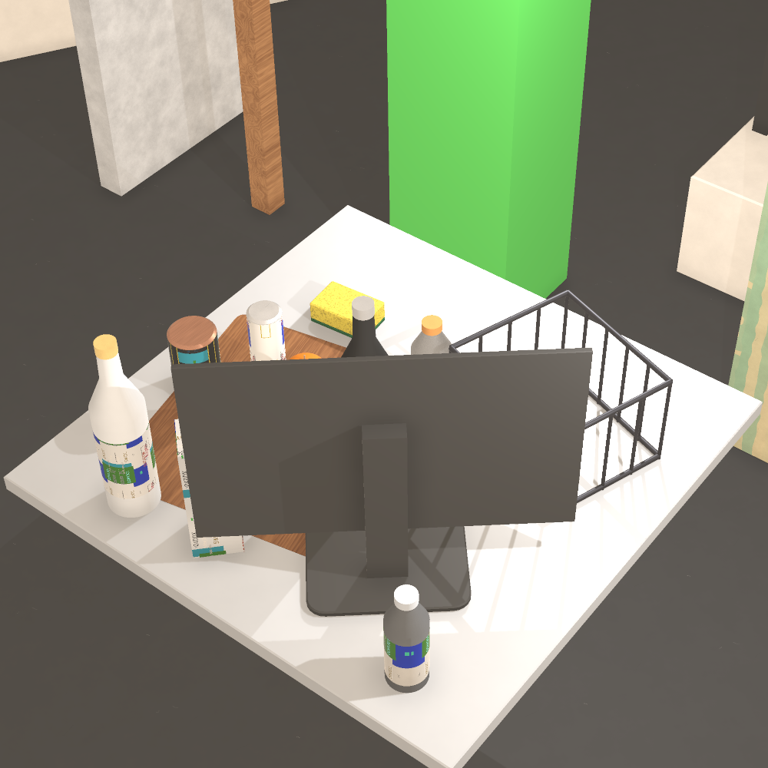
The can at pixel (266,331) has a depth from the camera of 2.3 m.
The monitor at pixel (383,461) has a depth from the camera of 1.9 m.
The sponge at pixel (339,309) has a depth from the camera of 2.5 m.
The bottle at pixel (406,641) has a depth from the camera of 1.9 m.
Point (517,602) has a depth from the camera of 2.1 m.
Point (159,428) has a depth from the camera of 2.3 m.
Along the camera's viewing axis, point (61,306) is 3.7 m out.
